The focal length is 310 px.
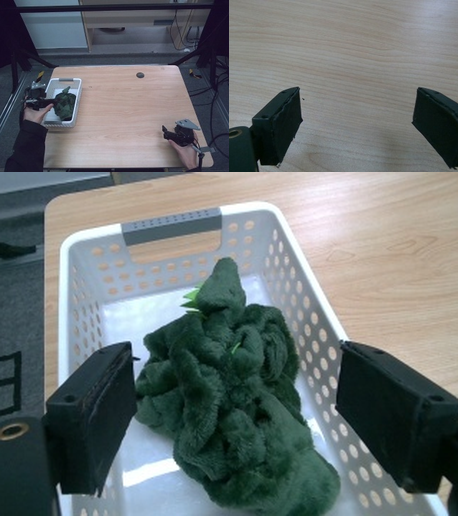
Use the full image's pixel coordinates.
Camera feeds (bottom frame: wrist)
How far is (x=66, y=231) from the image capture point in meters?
0.34

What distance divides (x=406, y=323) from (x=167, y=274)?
0.22m

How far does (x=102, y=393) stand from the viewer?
7.3 centimetres

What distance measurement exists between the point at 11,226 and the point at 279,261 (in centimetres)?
136.4

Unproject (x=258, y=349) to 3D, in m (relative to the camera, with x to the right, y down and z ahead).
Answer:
(0.015, 0.003, 0.170)

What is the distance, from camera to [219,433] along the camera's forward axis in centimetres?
15.8

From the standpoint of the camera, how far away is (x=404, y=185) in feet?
1.30

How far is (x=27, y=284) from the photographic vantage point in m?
1.04

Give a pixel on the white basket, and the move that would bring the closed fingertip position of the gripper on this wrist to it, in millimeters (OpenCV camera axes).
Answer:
[169, 227], offset (-48, -99, 127)

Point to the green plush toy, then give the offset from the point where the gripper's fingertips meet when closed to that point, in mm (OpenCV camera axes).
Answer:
(233, 409), offset (2, 26, 46)

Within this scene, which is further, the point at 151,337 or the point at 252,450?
the point at 151,337

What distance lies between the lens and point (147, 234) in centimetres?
24.0

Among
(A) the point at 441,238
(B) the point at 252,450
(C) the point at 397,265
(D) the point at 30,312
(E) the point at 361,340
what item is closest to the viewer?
(B) the point at 252,450

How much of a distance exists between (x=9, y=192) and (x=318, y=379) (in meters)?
1.48

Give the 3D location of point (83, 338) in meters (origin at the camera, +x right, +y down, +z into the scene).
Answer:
(-0.103, -0.004, 0.212)

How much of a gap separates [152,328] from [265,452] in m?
0.16

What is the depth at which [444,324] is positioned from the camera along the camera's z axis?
0.30m

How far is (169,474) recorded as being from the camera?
0.22 metres

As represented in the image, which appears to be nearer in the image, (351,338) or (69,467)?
(69,467)
